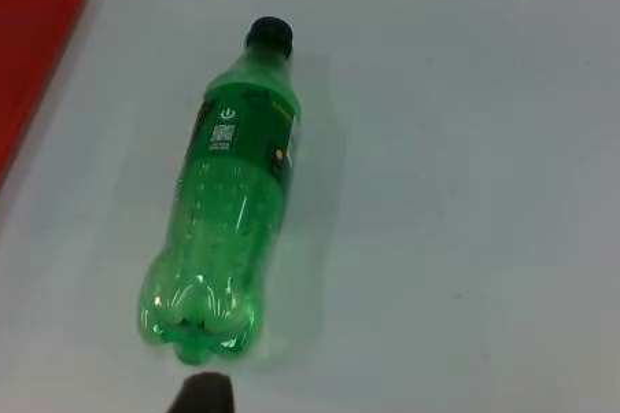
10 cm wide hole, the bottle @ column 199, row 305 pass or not Yes
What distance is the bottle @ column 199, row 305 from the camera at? About 40.9 cm from the camera.
